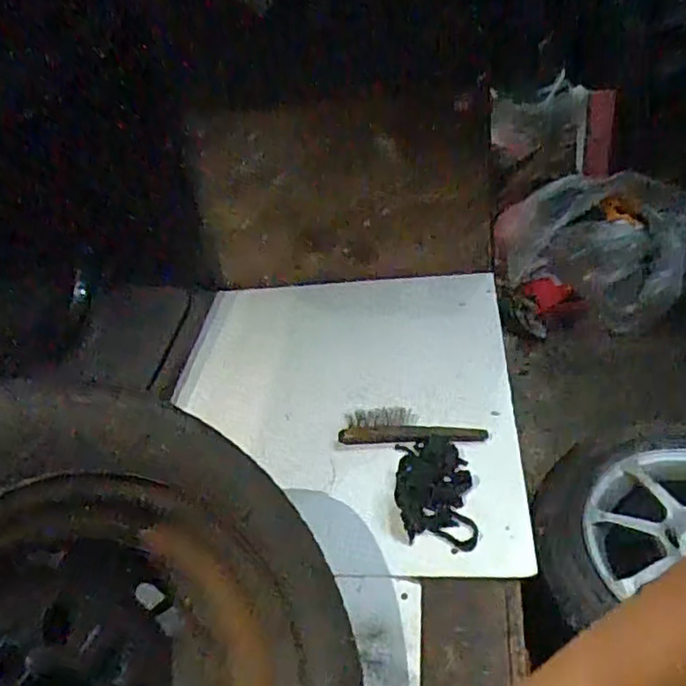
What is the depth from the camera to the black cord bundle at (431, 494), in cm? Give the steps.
Opposite edges: (436, 436), (436, 536)
Actual size across the view ≈ 13.2 cm
Size in the image = 536 - 436 = 100 px
Focal length ≈ 630 px
Depth = focal length * actual size / size in the image = 630 * 13.2 / 100 = 83.2 cm
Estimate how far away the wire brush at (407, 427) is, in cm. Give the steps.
Opposite edges: (337, 437), (489, 433)
Actual size across the view ≈ 22.1 cm
Size in the image = sqrt((489 - 337)^2 + (437 - 433)^2) = 152 px
Depth = focal length * actual size / size in the image = 630 * 22.1 / 152 = 91.6 cm
